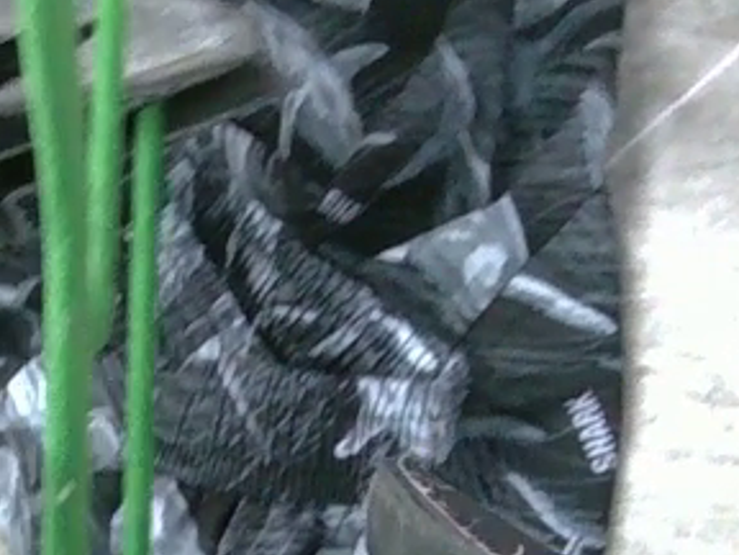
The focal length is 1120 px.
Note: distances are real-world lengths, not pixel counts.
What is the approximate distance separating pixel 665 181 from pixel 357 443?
143 mm

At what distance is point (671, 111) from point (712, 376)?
0.094 m

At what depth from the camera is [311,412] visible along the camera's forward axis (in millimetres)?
335

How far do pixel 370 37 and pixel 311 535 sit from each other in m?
0.194

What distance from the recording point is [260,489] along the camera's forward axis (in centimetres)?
33.5

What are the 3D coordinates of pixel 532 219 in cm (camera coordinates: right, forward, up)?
(4.9, 37.5, 1.8)

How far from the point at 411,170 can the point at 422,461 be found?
10.6cm

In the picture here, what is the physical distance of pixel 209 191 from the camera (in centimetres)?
40.6

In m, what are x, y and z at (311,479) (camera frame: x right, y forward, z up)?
(-0.018, 0.338, -0.061)

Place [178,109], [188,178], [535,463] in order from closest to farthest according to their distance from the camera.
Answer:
[178,109] → [535,463] → [188,178]

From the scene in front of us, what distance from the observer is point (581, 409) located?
1.207ft

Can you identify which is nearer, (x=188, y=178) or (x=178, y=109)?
(x=178, y=109)

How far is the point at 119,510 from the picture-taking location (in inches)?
13.63

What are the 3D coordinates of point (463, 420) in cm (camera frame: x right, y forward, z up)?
(2.9, 37.5, -4.7)

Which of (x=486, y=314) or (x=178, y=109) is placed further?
(x=486, y=314)

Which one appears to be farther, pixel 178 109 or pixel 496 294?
pixel 496 294

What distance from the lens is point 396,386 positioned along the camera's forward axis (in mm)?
336

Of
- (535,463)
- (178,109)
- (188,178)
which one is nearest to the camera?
(178,109)

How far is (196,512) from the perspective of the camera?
1.098 ft

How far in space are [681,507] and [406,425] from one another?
0.090 metres

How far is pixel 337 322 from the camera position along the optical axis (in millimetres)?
381

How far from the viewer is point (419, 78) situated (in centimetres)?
39.3
